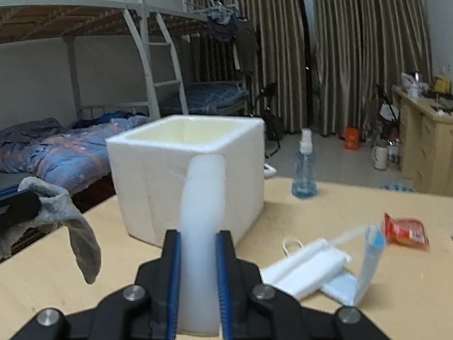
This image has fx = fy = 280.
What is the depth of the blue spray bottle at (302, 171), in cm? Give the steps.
Real span ≈ 10.7 cm
Endpoints: (299, 141), (305, 199)
Apparent span = √((305 − 299)² + (199 − 141)²) = 58 px
Distance = focal length × real span / apparent span = 280 × 10.7 / 58 = 51.7 cm
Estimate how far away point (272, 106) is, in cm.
356.6
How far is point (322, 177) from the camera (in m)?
2.289
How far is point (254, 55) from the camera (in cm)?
341.8
